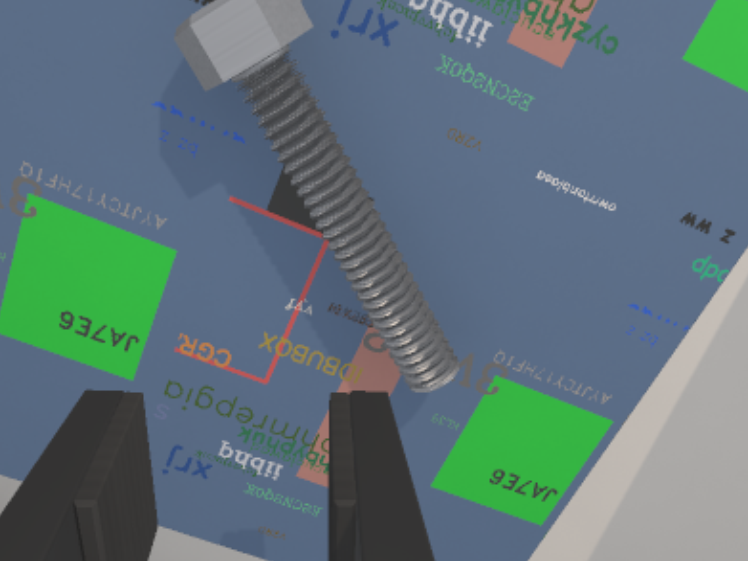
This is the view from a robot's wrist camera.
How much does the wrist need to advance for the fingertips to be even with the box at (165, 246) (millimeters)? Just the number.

39

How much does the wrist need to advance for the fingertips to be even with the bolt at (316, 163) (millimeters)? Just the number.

27

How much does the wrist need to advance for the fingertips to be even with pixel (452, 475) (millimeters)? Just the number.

37

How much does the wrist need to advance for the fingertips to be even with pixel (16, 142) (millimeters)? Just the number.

40

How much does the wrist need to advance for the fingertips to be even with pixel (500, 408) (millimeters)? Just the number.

37

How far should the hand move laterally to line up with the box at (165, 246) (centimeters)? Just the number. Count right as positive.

-1.5

